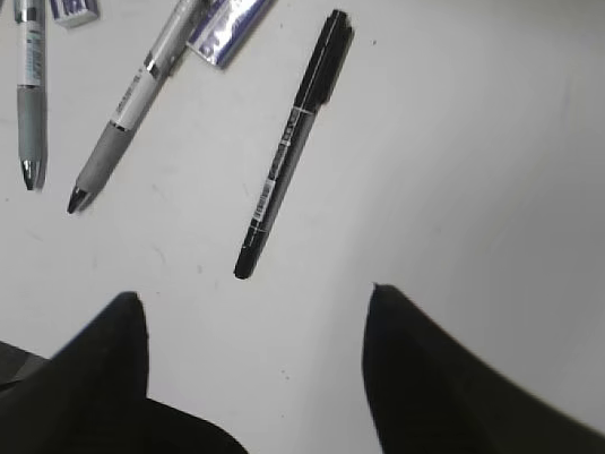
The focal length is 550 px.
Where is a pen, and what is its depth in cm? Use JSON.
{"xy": [326, 61], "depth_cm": 25.6}
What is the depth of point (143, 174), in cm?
28.5
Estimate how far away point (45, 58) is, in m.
0.290
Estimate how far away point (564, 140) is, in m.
0.247
